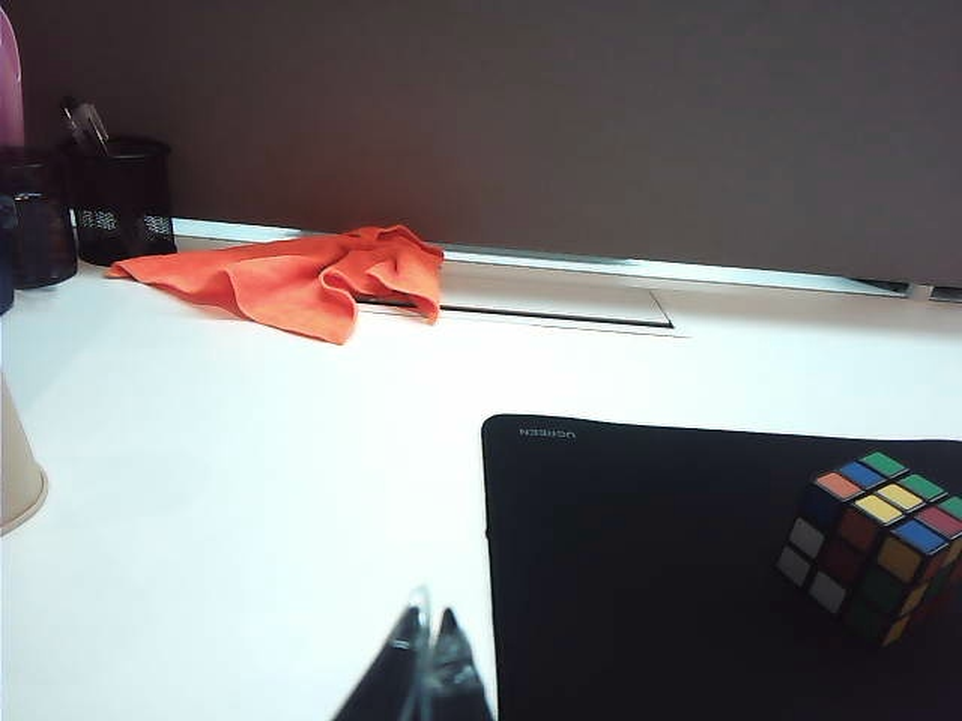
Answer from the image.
[INFO] the cube at x=875, y=546 side-to-side offset relative to the gripper: 17.2 centimeters to the right.
[INFO] the pale cup at x=17, y=467 depth from viewpoint: 31.2 centimeters.
[INFO] sideways move to the pale cup at x=17, y=467: 21.0 centimeters to the left.
[INFO] the cube at x=875, y=546 along-axis offset from the jaw tips: 15.7 centimeters.
